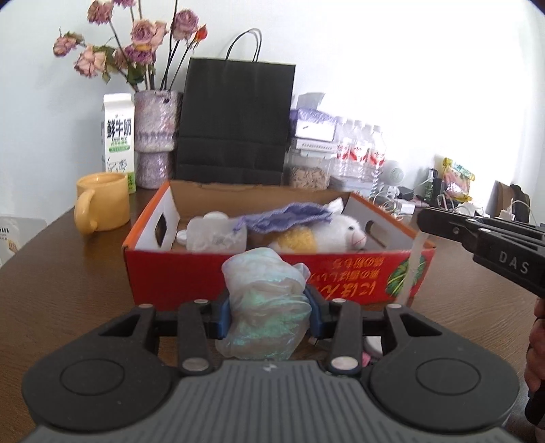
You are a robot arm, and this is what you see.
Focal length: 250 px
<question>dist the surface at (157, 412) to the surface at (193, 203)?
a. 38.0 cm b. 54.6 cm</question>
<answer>a. 38.0 cm</answer>
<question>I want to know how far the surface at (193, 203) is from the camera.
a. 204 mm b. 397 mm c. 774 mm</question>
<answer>b. 397 mm</answer>
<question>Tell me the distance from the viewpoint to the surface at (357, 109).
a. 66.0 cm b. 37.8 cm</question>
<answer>a. 66.0 cm</answer>
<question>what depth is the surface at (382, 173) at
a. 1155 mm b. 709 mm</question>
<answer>b. 709 mm</answer>
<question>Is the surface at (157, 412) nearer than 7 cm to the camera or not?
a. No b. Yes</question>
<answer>b. Yes</answer>
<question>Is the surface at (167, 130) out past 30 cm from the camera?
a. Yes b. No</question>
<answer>a. Yes</answer>
